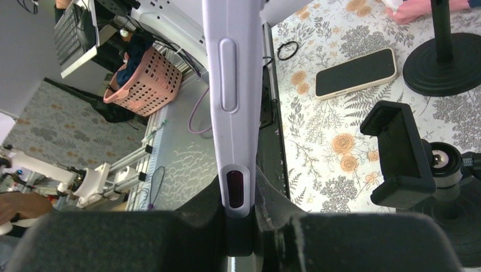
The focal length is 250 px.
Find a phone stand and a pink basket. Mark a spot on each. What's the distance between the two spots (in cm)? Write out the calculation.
Phone stand: pixel (426, 187), depth ≈ 14.4 cm
Pink basket: pixel (149, 90), depth ≈ 88.9 cm
Offset in the image plane ≈ 49.4 cm
Depth offset = 88.9 - 14.4 = 74.5 cm
Total distance = √(offset in the image plane² + depth offset²) = √(49.4² + 74.5²) = 89.4 cm
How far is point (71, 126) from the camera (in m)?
1.935
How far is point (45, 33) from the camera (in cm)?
190.3
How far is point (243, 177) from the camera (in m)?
0.078
